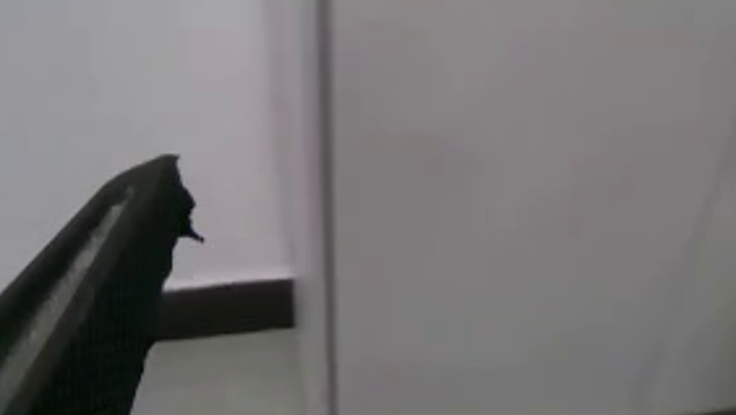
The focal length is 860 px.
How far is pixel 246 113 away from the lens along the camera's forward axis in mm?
618

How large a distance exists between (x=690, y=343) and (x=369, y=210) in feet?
0.863

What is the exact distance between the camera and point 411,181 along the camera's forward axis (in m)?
0.384

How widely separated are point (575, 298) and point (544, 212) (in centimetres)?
8.0

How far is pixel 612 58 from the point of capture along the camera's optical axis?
0.361 meters

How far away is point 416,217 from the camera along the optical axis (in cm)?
40.1

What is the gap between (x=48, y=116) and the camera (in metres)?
0.593

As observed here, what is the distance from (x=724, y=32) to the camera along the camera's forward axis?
1.192 ft

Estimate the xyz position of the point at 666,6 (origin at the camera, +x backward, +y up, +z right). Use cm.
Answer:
(-34.8, 8.4, 12.5)

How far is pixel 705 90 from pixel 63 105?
413 millimetres

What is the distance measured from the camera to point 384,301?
1.430 feet

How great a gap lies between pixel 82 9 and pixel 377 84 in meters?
0.282

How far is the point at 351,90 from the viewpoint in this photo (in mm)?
343

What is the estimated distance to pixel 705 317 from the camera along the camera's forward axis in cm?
51.3

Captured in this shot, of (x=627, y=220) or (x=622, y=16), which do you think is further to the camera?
(x=627, y=220)

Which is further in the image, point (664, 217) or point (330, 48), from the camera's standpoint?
point (664, 217)

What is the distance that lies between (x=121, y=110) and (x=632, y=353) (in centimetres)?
37.7

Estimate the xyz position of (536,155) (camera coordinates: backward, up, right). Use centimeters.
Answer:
(-39.0, 2.4, 7.8)

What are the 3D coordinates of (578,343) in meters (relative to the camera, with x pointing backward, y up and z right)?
(-0.502, -0.082, 0.126)

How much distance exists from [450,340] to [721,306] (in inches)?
6.90

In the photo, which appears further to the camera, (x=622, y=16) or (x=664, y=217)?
(x=664, y=217)
